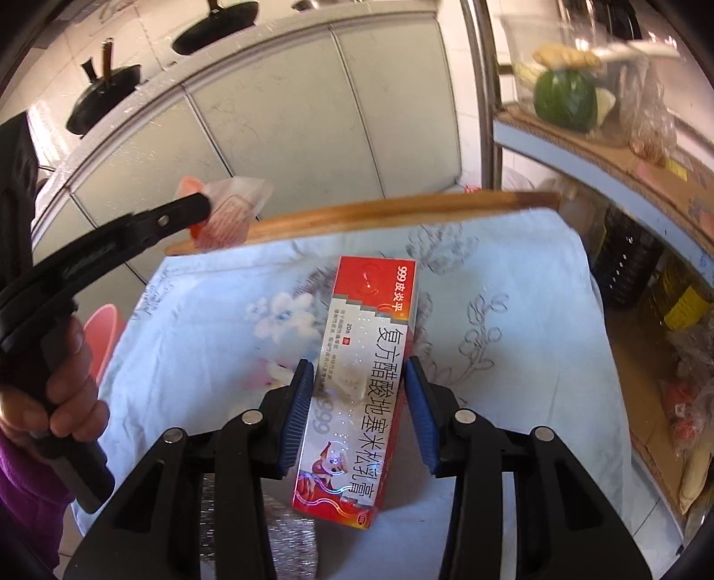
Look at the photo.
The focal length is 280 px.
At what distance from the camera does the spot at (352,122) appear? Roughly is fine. approx. 68 cm
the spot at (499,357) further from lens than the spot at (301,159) no
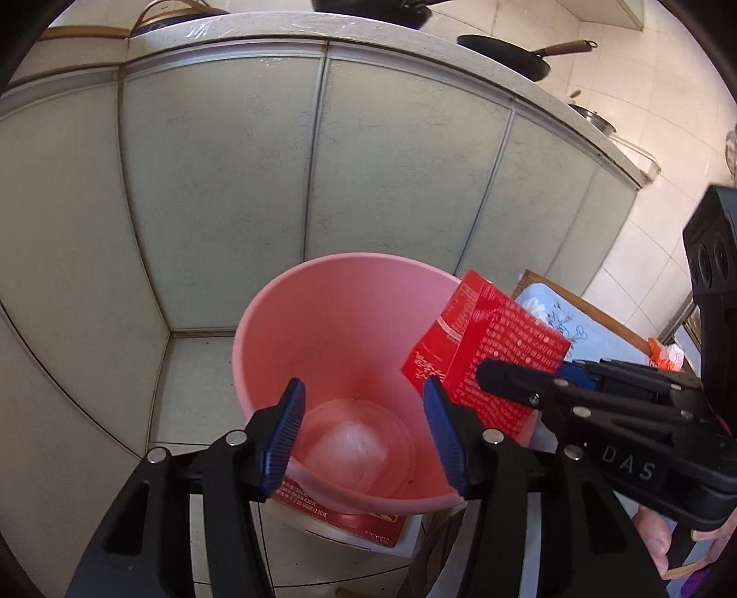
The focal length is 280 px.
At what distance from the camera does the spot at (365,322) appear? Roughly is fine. approx. 31 cm
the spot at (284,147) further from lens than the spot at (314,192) no
